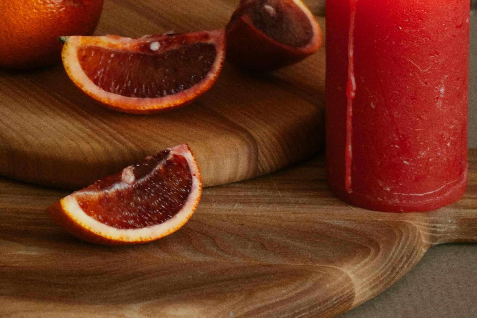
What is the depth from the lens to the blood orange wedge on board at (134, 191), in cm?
87.7
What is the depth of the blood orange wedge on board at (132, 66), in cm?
94.4
